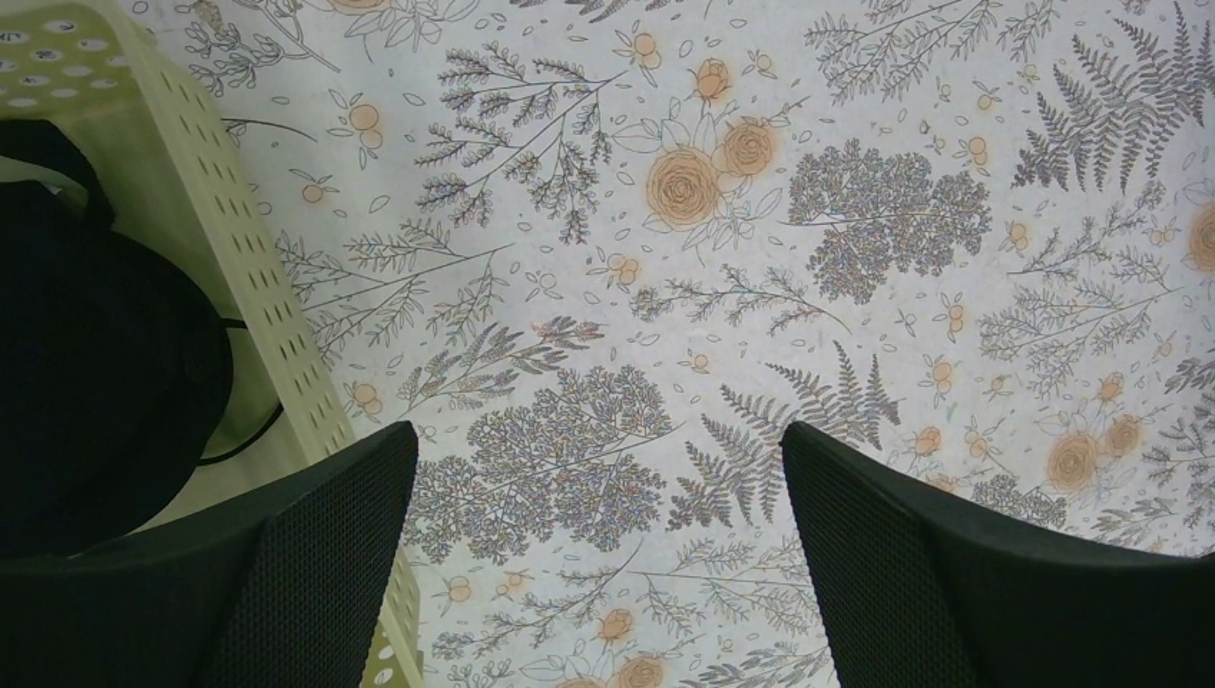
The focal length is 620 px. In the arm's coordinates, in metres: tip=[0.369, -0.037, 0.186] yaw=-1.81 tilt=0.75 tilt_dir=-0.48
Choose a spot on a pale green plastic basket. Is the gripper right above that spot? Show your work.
Pale green plastic basket: at (90, 79)
Where the gripper would land: (532, 338)
Error right in the image: about -0.171 m
Error up in the image: about 0.109 m
Image right, in the arm's axes = (cos(yaw), sin(yaw)) = (cos(-1.81), sin(-1.81)) = (-0.237, -0.972)
Image up, in the arm's axes = (-sin(yaw), cos(yaw)) = (0.972, -0.237)
Move = error right * image right + error up * image up = -0.171 * (-0.237, -0.972) + 0.109 * (0.972, -0.237) = (0.146, 0.140) m
New position = tip + move = (0.369, -0.037) + (0.146, 0.140) = (0.515, 0.103) m
Length of the move = sqrt(0.146^2 + 0.140^2) = 0.202 m
Lined up (within 0.02 m)? 0.202 >= 0.02, so no
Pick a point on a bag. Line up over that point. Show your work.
Bag: at (115, 350)
Where the gripper would land: (532, 338)
Error right in the image: about -0.161 m
Error up in the image: about 0.007 m
Image right, in the arm's axes = (cos(yaw), sin(yaw)) = (cos(-1.81), sin(-1.81)) = (-0.237, -0.972)
Image up, in the arm's axes = (-sin(yaw), cos(yaw)) = (0.972, -0.237)
Move = error right * image right + error up * image up = -0.161 * (-0.237, -0.972) + 0.007 * (0.972, -0.237) = (0.045, 0.155) m
New position = tip + move = (0.369, -0.037) + (0.045, 0.155) = (0.414, 0.118) m
Length of the move = sqrt(0.045^2 + 0.155^2) = 0.161 m
Already lined up (within 0.02 m)? 0.161 >= 0.02, so no
